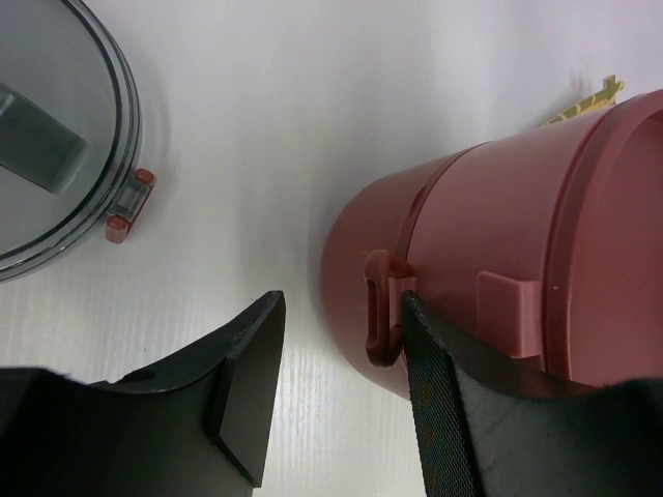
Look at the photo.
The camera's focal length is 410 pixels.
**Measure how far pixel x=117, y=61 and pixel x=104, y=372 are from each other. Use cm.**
15 centimeters

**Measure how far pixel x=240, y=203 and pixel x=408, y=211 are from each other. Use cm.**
11 centimeters

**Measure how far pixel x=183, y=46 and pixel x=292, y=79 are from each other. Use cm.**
6 centimeters

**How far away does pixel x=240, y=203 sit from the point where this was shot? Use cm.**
23 centimeters

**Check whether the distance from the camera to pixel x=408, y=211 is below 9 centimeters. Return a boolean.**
false

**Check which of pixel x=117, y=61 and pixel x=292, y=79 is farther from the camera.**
pixel x=292, y=79

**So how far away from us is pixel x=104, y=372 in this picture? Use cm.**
20 centimeters

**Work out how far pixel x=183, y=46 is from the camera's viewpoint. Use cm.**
22 centimeters

